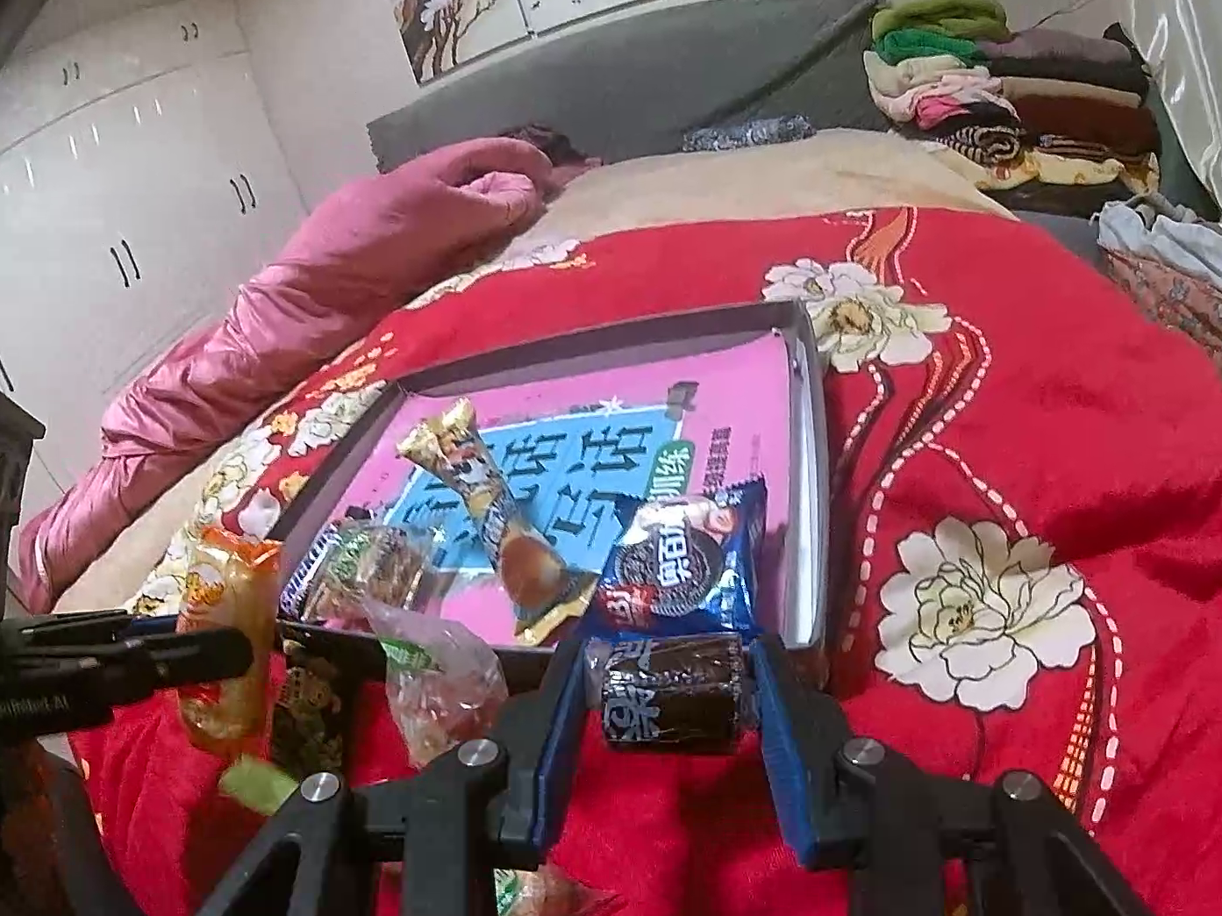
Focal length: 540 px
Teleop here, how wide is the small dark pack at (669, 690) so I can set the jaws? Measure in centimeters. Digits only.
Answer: 3
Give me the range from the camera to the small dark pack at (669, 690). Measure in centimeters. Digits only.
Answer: 10
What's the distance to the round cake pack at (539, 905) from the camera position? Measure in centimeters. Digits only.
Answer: 11
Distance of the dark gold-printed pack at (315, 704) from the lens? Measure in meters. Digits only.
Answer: 0.17
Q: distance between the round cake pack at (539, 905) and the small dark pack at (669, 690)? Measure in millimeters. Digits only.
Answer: 82
